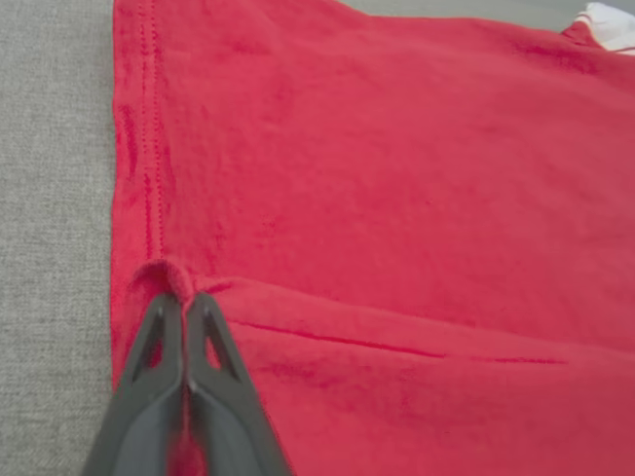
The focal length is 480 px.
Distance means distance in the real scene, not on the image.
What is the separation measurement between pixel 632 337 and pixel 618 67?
186mm

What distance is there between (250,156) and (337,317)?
7.0 centimetres

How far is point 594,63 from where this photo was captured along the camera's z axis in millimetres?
307

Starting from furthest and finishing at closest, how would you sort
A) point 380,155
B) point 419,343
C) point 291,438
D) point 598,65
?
1. point 598,65
2. point 380,155
3. point 419,343
4. point 291,438

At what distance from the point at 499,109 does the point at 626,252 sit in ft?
0.271

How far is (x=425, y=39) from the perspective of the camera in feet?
0.897

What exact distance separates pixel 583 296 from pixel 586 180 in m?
0.067

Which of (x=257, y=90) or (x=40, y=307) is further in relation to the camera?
(x=257, y=90)

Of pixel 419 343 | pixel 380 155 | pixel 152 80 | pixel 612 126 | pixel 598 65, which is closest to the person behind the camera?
pixel 419 343

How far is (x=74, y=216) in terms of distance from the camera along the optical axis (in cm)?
14.7

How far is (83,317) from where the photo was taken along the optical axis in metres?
0.128

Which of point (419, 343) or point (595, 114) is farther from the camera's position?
point (595, 114)

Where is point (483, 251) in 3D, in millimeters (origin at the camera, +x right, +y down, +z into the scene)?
(59, 6, 192)

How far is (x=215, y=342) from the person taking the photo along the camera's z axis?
8.7cm

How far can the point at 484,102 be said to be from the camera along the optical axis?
9.83 inches

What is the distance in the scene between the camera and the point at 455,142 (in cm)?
22.6

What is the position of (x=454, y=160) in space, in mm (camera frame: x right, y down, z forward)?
(55, -32, 219)

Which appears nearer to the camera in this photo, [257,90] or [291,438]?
[291,438]

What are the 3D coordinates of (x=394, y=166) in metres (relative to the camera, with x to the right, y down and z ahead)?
(0.030, -0.028, 0.204)

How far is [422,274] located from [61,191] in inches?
5.04

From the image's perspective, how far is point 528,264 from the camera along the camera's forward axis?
0.195 meters

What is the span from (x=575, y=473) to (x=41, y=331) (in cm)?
15.8

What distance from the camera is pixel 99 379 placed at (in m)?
0.120
